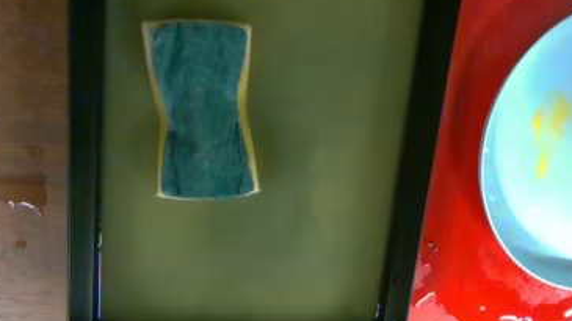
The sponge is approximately 4.5 centimeters in width.
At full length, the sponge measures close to 8.9 centimeters.
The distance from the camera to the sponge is 25.4 centimeters.
